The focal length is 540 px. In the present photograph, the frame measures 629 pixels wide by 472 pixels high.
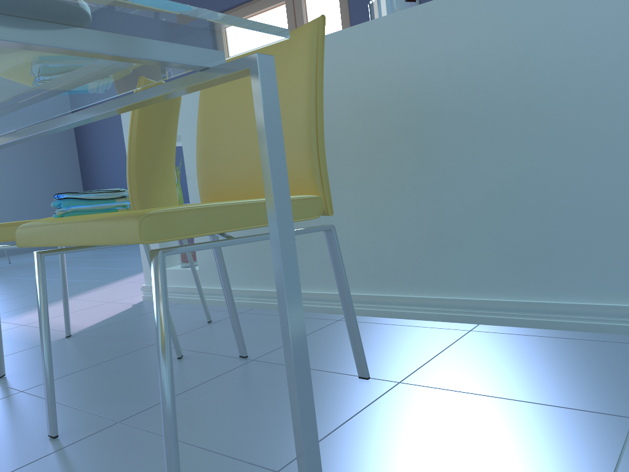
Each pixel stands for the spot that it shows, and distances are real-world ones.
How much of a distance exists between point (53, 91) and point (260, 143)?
40 cm

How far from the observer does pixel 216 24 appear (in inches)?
23.8

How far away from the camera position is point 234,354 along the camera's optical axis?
1338mm

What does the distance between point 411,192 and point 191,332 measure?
75cm

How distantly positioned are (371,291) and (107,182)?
5301 millimetres

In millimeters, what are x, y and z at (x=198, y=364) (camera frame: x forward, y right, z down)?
(1287, -275, 304)

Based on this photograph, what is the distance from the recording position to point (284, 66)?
1051 mm

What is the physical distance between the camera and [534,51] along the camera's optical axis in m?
1.20

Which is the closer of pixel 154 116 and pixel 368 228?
pixel 154 116

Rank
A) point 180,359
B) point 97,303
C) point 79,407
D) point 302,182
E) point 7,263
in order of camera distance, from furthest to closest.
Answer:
point 7,263 > point 97,303 > point 180,359 > point 79,407 > point 302,182

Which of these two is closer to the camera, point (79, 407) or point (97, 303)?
point (79, 407)

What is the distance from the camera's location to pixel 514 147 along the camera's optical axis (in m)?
1.26

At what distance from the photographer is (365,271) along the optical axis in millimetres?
1553

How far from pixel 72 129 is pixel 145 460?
6.35 m

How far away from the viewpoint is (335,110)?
1537 mm

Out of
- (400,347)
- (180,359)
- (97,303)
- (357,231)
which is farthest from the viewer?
(97,303)

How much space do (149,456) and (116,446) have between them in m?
0.09

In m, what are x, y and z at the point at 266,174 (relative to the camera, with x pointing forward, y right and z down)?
(0.67, -0.06, -0.07)

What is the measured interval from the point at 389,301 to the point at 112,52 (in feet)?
3.52

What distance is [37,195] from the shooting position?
19.9ft

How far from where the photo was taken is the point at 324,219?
1.62m

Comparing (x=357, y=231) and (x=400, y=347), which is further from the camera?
(x=357, y=231)

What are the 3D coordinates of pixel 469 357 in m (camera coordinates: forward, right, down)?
(1.13, 0.32, 0.25)
